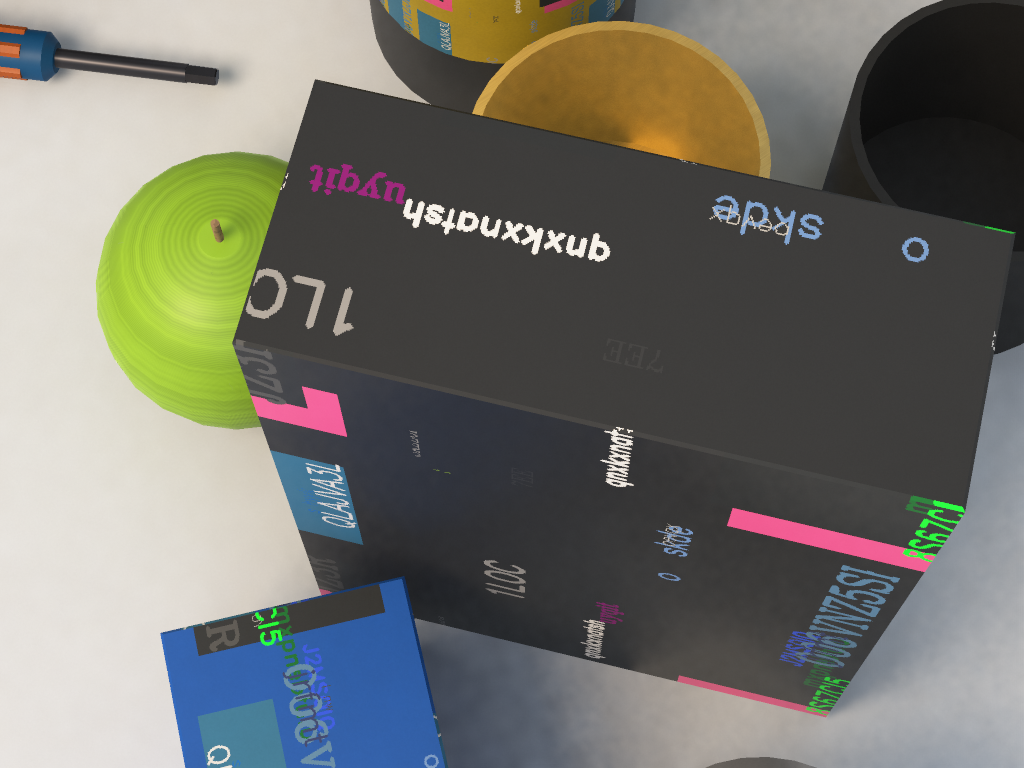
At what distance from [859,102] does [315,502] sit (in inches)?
7.83

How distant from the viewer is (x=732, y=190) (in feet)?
1.482

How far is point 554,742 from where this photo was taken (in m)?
0.622

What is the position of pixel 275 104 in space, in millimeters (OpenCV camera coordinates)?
(-78, -92, 695)

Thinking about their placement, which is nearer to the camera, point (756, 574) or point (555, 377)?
point (555, 377)

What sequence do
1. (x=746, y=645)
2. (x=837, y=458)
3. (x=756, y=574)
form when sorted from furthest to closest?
(x=746, y=645) > (x=756, y=574) > (x=837, y=458)

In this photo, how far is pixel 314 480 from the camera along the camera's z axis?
0.522 metres

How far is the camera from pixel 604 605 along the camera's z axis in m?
0.566

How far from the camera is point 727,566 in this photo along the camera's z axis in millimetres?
504

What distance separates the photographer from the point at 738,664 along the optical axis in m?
0.590

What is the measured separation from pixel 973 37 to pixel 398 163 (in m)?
0.253

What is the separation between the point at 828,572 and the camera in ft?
1.603

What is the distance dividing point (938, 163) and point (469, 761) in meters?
0.243

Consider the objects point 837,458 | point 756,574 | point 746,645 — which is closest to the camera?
point 837,458

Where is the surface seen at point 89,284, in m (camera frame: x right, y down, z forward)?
(-0.134, -0.032, 0.673)

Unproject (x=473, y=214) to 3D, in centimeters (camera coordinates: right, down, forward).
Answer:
(-0.8, -3.6, 45.0)

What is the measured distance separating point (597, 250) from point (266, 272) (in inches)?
2.75

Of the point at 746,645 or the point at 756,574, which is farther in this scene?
the point at 746,645

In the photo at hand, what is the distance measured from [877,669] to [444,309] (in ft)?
0.804

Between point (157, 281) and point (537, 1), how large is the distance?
0.139 m

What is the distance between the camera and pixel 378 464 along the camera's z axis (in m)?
0.496

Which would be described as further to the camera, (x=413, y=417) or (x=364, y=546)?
(x=364, y=546)

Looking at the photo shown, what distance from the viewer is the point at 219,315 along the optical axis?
592mm
